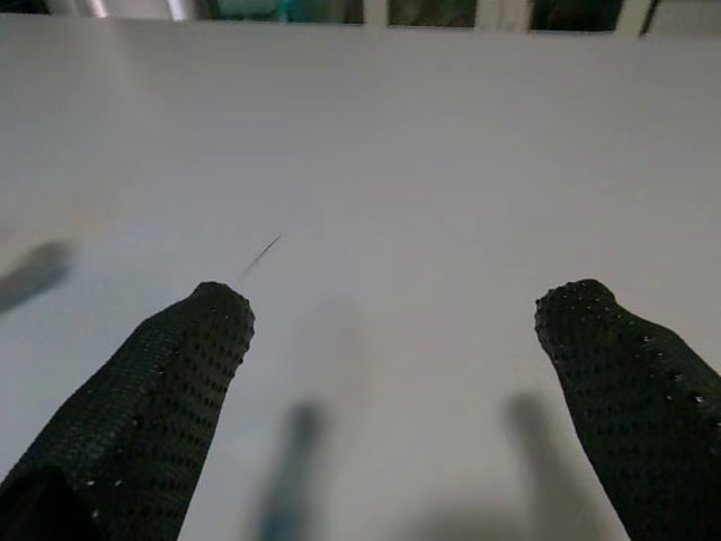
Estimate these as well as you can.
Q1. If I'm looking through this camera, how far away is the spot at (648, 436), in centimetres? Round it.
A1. about 7 centimetres

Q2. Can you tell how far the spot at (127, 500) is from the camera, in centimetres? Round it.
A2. about 6 centimetres

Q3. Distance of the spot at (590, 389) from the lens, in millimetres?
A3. about 85 millimetres

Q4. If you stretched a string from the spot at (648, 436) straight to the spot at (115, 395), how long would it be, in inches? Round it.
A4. about 3 inches

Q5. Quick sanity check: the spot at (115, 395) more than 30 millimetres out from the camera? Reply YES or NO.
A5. YES

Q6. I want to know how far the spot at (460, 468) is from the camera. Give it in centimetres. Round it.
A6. about 15 centimetres

